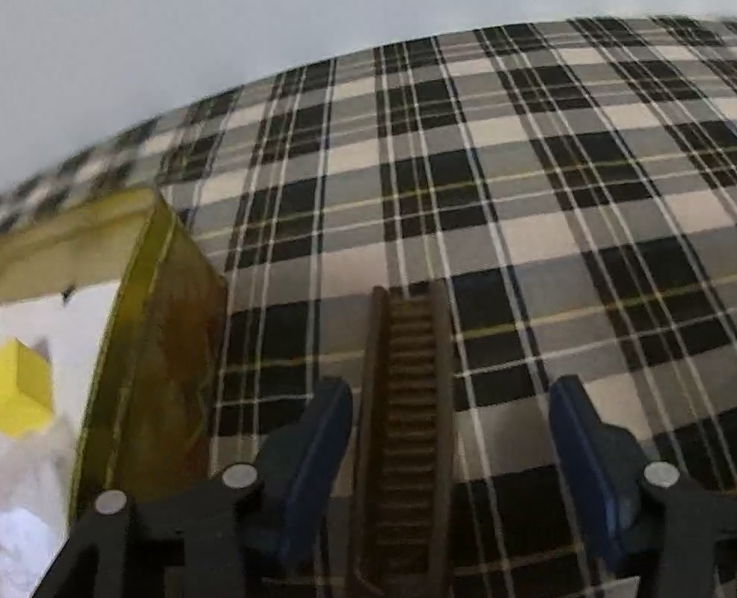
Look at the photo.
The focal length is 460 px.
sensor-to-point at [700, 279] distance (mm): 123
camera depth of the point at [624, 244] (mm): 139
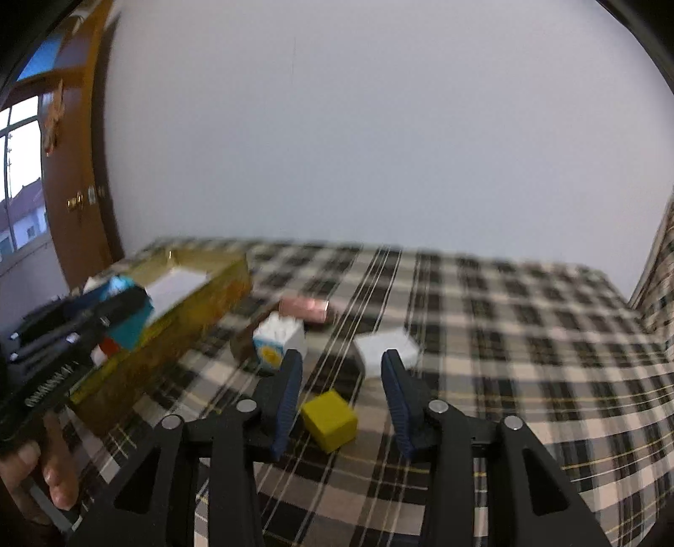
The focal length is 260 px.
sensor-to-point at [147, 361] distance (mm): 179
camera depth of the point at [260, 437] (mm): 66
